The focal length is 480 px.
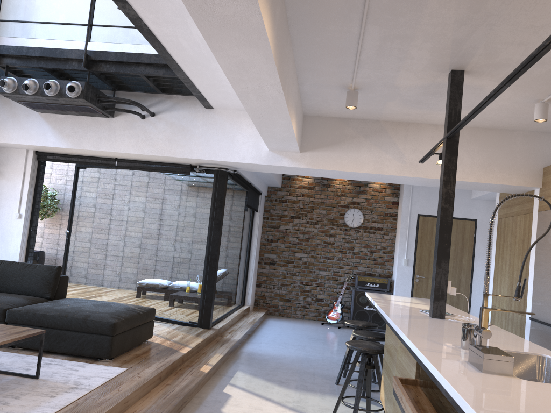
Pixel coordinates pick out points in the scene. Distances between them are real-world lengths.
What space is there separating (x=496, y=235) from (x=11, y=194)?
256 inches

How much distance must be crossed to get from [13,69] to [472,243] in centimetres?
728

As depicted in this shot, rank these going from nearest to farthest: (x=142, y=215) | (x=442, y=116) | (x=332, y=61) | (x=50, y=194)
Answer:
1. (x=332, y=61)
2. (x=442, y=116)
3. (x=142, y=215)
4. (x=50, y=194)

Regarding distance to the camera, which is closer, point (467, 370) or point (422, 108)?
point (467, 370)

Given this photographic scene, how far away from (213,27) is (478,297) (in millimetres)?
7259

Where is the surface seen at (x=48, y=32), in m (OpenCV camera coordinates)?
(-2.45, -1.95, 5.14)

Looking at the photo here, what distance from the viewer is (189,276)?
6185mm

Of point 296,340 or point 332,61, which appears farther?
point 296,340

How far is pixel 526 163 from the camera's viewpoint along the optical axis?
5.23 metres

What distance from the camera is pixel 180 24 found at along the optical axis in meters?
3.48

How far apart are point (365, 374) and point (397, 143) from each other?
270 centimetres

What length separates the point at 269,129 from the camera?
4539mm

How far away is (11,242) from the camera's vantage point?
623 centimetres

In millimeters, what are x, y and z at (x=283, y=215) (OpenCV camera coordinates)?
(149, 29, 9085)

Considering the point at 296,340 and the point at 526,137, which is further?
the point at 296,340

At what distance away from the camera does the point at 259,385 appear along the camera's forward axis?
4514mm

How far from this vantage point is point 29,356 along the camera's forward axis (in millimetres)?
3972

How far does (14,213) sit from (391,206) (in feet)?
20.2

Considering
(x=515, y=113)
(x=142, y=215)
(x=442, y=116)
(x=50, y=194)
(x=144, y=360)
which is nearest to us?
(x=144, y=360)

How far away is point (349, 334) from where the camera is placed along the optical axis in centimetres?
784

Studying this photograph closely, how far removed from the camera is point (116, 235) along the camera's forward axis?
22.0ft

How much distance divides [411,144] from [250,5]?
11.8 ft

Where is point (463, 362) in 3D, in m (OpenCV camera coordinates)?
(0.84, 0.66, 2.13)
